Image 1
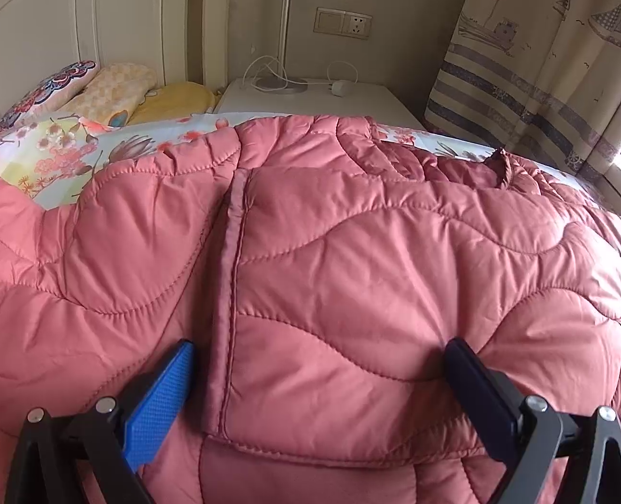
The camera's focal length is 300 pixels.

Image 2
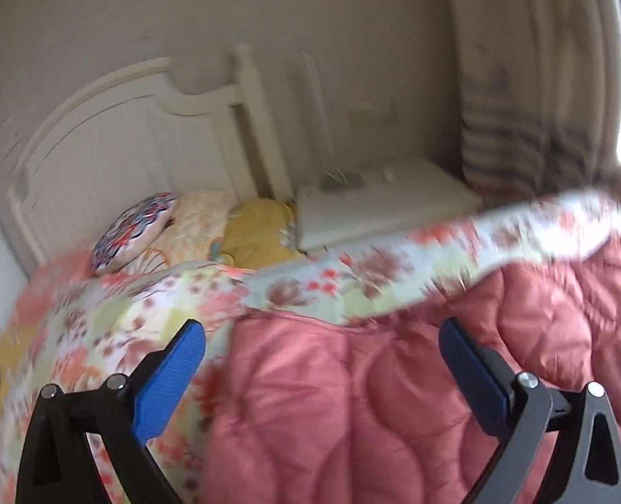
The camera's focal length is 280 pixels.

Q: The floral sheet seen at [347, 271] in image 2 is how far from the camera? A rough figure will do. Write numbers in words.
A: thirty-six centimetres
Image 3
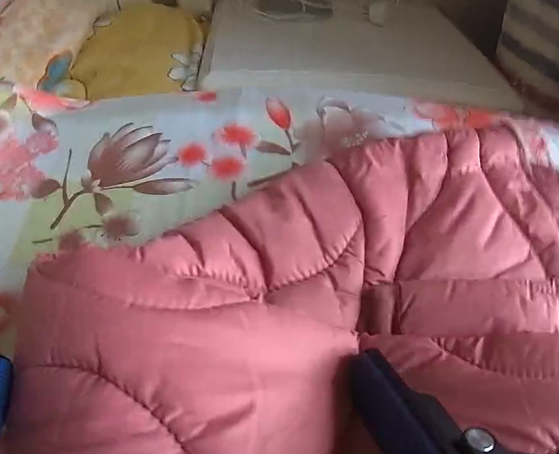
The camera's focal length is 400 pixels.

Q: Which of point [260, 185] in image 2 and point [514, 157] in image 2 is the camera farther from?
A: point [260, 185] in image 2
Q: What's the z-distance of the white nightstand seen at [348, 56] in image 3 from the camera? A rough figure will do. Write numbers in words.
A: sixty centimetres
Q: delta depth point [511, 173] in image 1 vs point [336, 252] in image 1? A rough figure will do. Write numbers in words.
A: eleven centimetres
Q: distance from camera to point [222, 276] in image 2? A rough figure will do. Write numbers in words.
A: forty centimetres
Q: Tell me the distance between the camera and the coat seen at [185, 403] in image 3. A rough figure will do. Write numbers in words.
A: eight centimetres
